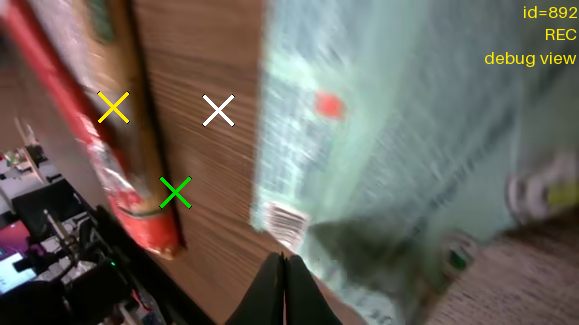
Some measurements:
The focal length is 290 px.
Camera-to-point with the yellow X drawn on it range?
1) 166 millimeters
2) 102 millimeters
1
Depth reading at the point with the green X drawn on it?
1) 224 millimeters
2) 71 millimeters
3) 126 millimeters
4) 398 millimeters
1
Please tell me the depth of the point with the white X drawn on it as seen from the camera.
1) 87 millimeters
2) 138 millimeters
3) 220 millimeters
2
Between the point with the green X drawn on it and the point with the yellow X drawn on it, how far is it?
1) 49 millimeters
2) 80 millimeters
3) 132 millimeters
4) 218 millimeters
2
